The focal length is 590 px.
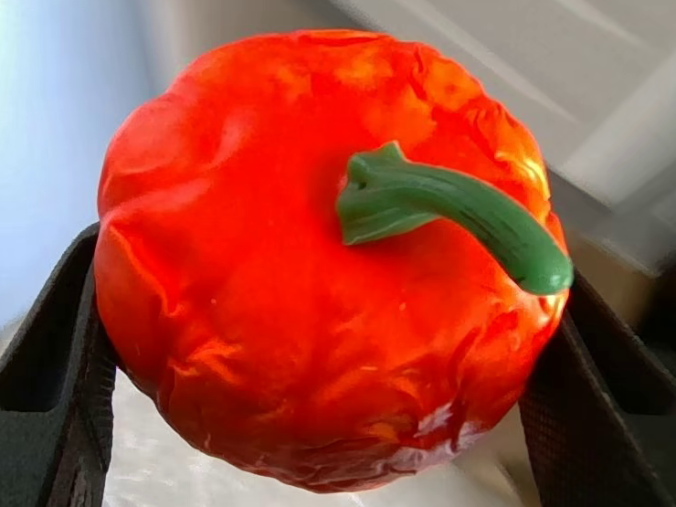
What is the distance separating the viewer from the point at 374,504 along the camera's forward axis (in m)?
1.056

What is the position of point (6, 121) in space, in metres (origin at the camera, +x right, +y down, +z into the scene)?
(-0.407, -0.163, 0.681)

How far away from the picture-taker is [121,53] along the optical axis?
2.470ft

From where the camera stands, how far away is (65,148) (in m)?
0.795

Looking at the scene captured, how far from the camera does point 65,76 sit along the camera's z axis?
27.58 inches

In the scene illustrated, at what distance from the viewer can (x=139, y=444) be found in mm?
1024

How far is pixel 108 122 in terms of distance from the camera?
2.720 ft

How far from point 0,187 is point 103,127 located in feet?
0.548

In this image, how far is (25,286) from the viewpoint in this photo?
97.0 centimetres

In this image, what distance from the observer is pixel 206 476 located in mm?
1024

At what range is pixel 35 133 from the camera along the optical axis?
0.730 metres

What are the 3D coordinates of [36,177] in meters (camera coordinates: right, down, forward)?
(-0.428, -0.109, 0.795)

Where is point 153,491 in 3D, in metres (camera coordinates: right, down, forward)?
(-0.324, 0.415, 1.001)
